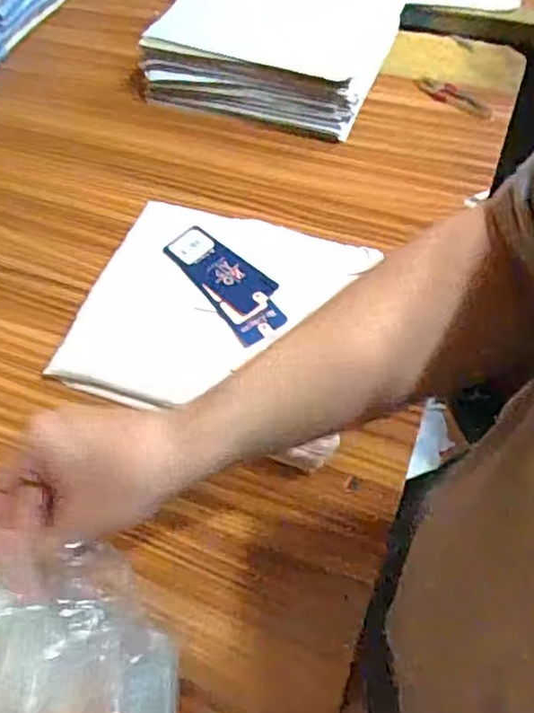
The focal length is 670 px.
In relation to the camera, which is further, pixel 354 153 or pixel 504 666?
pixel 354 153

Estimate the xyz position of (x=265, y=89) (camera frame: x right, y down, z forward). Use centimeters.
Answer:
(-0.2, -29.8, 72.7)

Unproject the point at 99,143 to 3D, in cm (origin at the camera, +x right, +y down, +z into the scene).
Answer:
(-19.9, -25.4, 76.9)

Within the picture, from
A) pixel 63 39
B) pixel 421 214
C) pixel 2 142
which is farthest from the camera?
pixel 63 39

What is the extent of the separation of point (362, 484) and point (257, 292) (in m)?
0.185

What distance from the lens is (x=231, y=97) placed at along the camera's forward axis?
74.9 centimetres

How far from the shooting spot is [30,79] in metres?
0.817

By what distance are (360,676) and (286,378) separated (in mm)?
225

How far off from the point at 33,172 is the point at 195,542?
467 mm

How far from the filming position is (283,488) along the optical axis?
1.800 feet

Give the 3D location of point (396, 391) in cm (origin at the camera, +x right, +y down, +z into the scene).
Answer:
(7.5, 1.9, 40.3)

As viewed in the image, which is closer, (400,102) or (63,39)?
(400,102)

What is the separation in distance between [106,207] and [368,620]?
473 millimetres

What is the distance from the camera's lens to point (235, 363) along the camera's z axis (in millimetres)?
582

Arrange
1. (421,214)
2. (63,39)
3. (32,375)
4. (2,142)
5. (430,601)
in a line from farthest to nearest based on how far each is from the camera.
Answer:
(63,39) > (2,142) > (421,214) > (32,375) > (430,601)

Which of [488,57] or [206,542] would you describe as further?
[488,57]

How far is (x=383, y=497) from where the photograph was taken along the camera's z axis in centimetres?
54.0

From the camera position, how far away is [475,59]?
32.68 inches

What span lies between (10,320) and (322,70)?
0.715 metres

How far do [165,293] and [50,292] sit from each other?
128mm

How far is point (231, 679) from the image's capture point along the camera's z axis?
478mm

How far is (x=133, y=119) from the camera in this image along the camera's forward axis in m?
0.784

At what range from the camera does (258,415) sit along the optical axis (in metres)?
0.382
